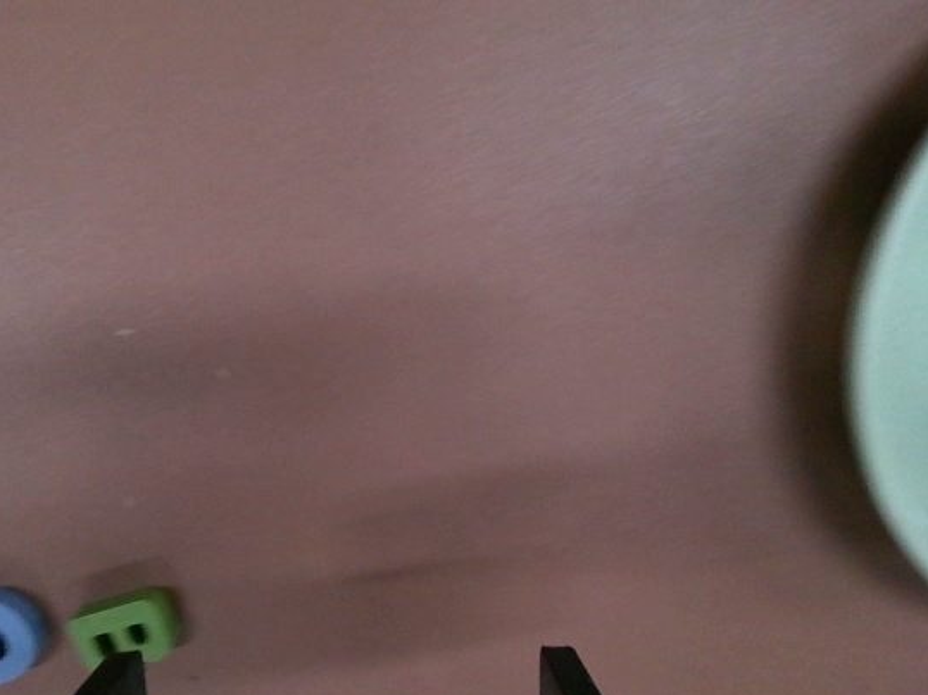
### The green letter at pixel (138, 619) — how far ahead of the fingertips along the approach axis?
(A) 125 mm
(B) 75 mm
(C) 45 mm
(C) 45 mm

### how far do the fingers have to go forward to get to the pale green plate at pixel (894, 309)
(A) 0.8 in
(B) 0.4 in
(A) 0.8 in

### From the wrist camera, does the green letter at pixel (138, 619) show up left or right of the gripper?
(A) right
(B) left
(B) left

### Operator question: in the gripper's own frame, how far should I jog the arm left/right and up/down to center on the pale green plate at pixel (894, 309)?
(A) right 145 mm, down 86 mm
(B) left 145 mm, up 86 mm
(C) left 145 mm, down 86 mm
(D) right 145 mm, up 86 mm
(D) right 145 mm, up 86 mm

